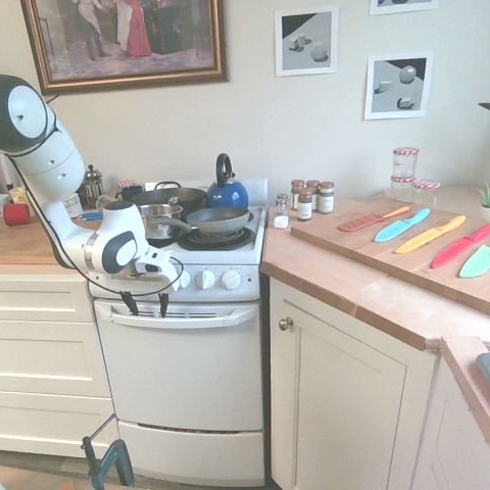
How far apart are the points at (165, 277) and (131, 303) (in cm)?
17.2
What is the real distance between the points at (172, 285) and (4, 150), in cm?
54.4
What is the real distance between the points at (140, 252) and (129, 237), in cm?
8.7
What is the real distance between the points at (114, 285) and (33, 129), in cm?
58.2
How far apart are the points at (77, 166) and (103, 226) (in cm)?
19.6
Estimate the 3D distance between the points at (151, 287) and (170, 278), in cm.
6.9
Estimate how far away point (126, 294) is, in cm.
107.8
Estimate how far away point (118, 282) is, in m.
1.048
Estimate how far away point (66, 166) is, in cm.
69.0
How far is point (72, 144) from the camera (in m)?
0.695
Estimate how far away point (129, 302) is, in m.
1.094
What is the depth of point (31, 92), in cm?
53.5
